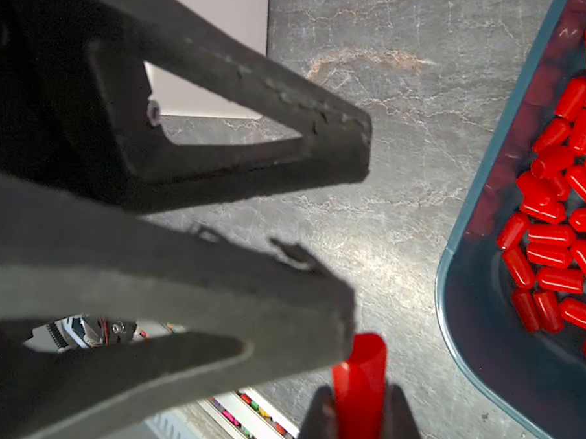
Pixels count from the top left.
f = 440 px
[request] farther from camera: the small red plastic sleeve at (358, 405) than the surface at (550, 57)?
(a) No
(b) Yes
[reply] (a) No
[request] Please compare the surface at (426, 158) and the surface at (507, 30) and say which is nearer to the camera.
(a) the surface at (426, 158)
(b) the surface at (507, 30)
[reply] (b) the surface at (507, 30)
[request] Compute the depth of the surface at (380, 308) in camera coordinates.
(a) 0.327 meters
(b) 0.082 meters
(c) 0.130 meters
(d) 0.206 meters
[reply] (a) 0.327 meters
